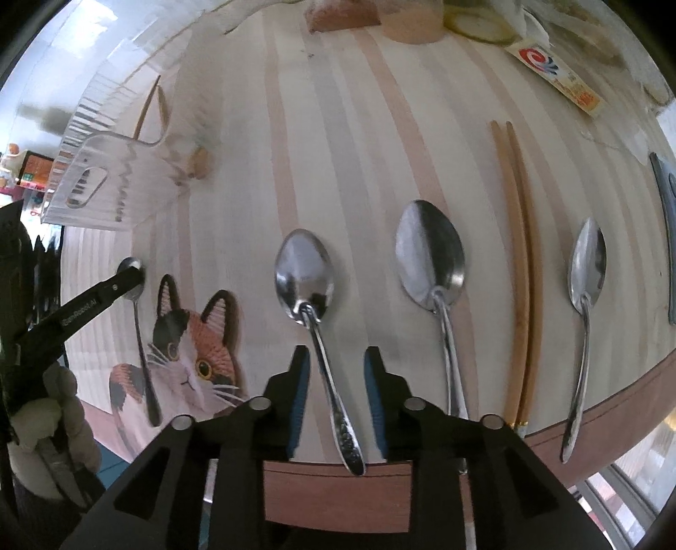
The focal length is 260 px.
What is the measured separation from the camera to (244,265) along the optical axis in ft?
0.515

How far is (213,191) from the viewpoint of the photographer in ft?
0.547

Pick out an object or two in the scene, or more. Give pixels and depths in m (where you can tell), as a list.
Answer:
- dark flat utensil [666,212]
- printed packet [558,76]
- larger spoon [429,254]: 0.117 m
- slimmer spoon [587,262]

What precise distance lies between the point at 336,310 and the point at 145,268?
0.182 meters

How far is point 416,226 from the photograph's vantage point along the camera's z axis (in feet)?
0.386

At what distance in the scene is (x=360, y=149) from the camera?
13.9 centimetres

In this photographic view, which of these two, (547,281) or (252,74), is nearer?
(547,281)

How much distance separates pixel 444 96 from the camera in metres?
0.125

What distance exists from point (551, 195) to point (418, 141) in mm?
88

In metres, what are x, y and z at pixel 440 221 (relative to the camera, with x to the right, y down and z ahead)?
(0.050, -0.032, 0.115)

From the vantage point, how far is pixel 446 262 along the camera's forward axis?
117 mm

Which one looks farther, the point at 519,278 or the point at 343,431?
the point at 343,431

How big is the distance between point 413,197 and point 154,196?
0.194 m

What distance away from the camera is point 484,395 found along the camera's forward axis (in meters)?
0.118

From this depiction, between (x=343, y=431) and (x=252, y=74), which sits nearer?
(x=343, y=431)

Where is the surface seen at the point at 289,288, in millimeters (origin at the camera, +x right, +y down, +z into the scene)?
(-26, 0, 140)

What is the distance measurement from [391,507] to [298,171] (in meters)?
0.232

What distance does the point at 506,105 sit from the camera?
4.44 inches
